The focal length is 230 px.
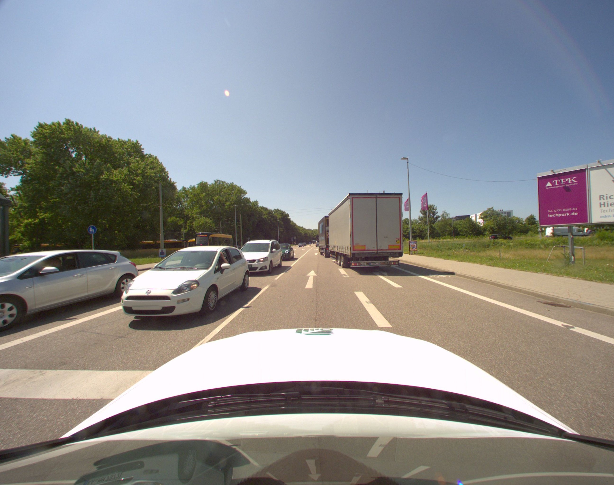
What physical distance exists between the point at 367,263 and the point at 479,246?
4683cm

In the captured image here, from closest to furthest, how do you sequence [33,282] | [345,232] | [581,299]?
[33,282]
[581,299]
[345,232]

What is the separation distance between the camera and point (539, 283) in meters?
7.31

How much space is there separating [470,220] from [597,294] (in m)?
71.8

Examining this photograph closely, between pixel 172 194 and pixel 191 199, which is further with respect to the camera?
pixel 191 199

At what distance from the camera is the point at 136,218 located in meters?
35.4

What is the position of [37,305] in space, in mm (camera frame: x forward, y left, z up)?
(4789, 5711, -1326)

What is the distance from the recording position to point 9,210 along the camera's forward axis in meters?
13.4

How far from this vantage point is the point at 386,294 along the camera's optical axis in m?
6.54

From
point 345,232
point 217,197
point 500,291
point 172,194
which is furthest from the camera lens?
point 217,197

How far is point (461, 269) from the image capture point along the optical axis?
35.4ft

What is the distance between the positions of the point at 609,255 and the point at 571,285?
1513 inches

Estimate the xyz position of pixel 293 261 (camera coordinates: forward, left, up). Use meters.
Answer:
(17.95, 1.38, -1.59)

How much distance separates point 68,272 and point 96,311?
1103 mm

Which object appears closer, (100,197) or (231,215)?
(100,197)

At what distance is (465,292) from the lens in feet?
22.1

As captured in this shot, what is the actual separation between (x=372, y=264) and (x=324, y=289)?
4102 millimetres

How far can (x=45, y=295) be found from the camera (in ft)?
16.1

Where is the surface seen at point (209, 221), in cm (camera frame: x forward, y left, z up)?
(6816, 3031, 582)

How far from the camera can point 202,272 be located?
16.6ft

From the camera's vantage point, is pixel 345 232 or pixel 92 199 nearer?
pixel 345 232

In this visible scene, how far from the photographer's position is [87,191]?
28.4 metres

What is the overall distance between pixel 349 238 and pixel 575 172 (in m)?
17.9
